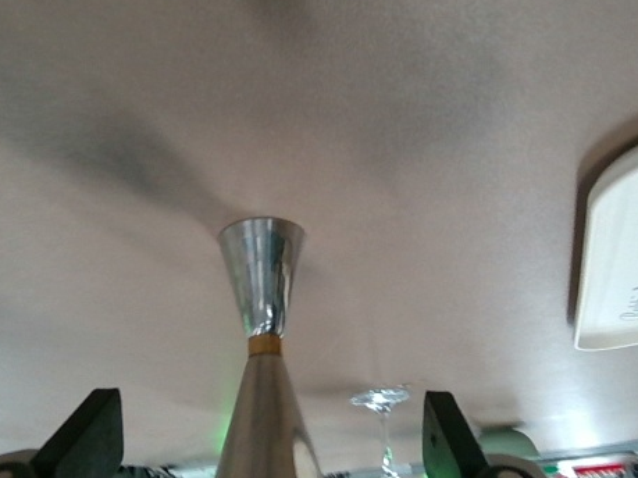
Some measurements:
(1) Please report the distance between the lens and point column 451, row 236.
Solution: 26.5 centimetres
(2) Say the depth of point column 41, row 268.
Solution: 25.8 centimetres
(3) Length of the straight line joining point column 107, row 278 and point column 41, row 268?
Solution: 3.2 centimetres
